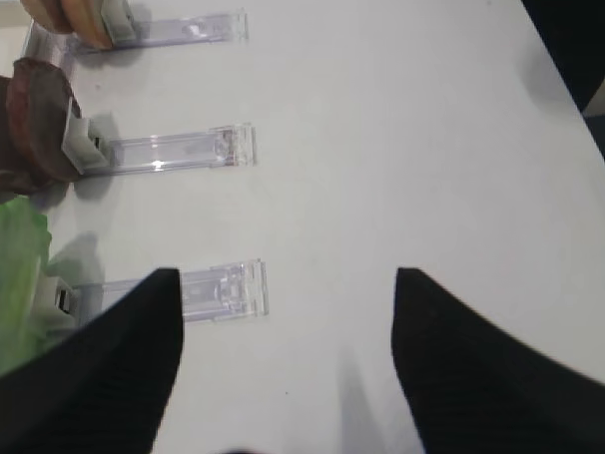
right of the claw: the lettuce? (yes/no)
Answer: No
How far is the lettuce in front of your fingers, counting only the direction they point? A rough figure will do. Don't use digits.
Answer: Sixteen centimetres
